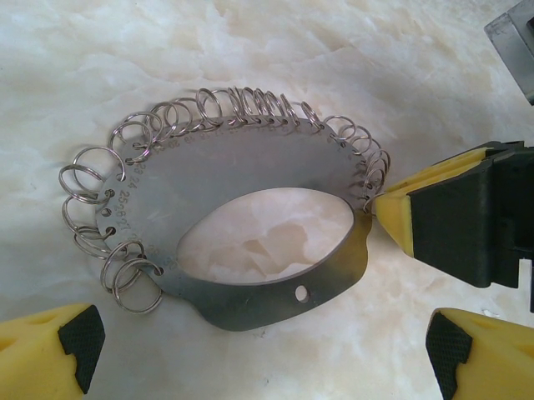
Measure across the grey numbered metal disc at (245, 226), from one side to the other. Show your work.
True span ≈ 11.3 cm
Edge pixels: (204, 132), (285, 318)
Span in pixels = sqrt((285 - 204)^2 + (318 - 132)^2) = 203 px
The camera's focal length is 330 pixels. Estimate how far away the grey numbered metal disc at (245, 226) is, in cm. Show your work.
Depth = focal length * true span / span in pixels = 330 * 11.3 / 203 = 18.4 cm
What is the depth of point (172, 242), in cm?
15.9
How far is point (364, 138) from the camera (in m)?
0.246
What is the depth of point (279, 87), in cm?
23.2
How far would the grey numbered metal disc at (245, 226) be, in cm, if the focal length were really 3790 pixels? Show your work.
Depth = focal length * true span / span in pixels = 3790 * 11.3 / 203 = 211.0 cm
